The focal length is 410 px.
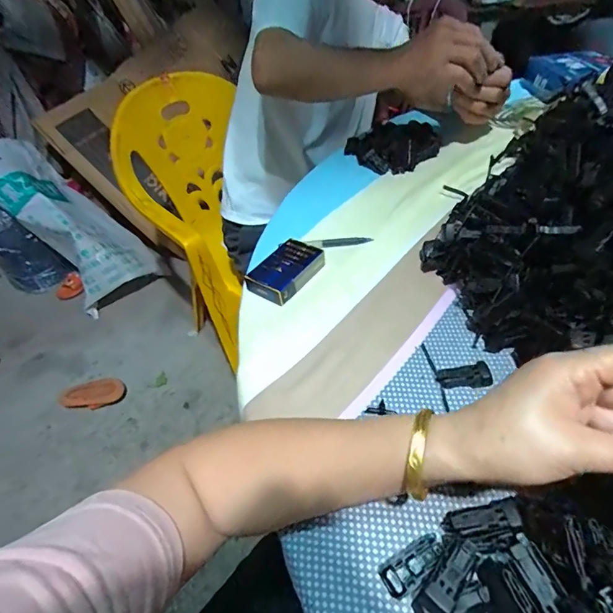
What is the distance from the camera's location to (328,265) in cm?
51.4

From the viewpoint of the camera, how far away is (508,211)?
405 mm

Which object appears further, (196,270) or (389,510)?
(196,270)

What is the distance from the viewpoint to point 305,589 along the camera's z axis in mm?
285

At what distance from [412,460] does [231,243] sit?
34.49 inches

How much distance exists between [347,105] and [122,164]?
647 mm

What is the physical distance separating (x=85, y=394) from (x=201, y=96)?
1061 millimetres

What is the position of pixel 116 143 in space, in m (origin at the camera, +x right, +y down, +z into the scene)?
(-0.530, -0.456, 1.151)

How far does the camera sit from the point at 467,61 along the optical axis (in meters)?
0.568

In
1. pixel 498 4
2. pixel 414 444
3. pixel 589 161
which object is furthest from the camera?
pixel 498 4

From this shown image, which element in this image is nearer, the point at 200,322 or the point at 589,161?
the point at 589,161

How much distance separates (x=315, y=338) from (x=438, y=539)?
0.211m

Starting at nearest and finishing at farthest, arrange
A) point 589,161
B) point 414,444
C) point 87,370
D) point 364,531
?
point 414,444
point 364,531
point 589,161
point 87,370

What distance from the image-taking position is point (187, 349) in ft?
5.110

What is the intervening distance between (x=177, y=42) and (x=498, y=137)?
2163mm

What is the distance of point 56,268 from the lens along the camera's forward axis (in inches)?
78.27

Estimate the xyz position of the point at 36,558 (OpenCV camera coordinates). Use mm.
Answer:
(-135, 126, 206)

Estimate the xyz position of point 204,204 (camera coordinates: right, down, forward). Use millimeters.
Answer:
(-370, -370, 1489)

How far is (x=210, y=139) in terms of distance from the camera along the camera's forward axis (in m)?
1.381

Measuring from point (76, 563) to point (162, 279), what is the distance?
5.708 ft

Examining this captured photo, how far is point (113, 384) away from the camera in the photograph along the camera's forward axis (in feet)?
4.761

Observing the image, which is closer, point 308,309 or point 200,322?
point 308,309

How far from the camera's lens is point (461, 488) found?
315mm
